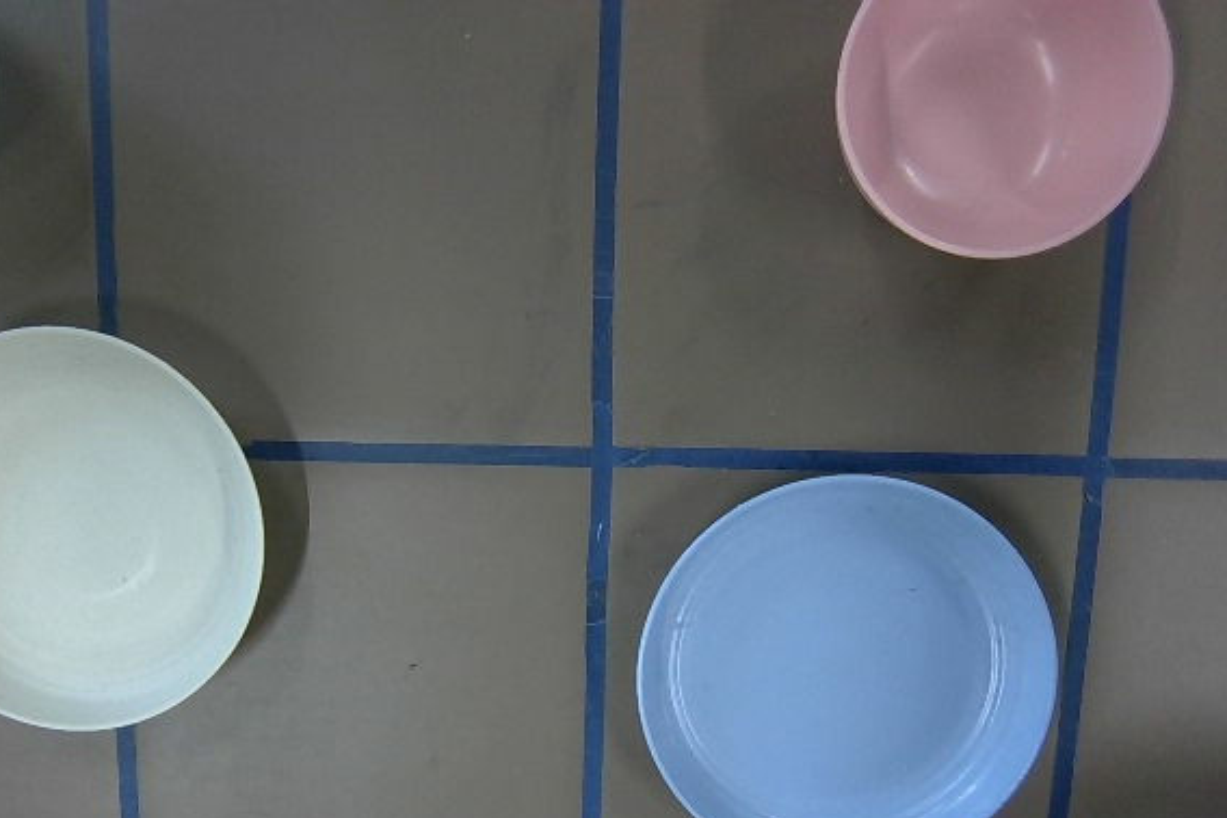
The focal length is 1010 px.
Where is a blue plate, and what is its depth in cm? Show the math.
Pixel: (847, 674)
Opposite edges: (703, 531), (989, 817)
Size in pixels = √((989 − 703)² + (817 − 531)²) = 404 px
Physical size ≈ 20.2 cm
Distance from the camera = focal length × physical size ÷ size in pixels = 1010 × 20.2 ÷ 404 = 50.5 cm
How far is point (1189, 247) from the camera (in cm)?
46.8
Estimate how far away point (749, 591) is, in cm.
50.0
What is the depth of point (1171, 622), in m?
0.496
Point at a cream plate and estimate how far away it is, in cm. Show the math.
Pixel: (63, 524)
Opposite edges: (64, 327), (64, 730)
Size in pixels = 730 − 327 = 403 px
Physical size ≈ 19.9 cm
Distance from the camera = focal length × physical size ÷ size in pixels = 1010 × 19.9 ÷ 403 = 49.9 cm
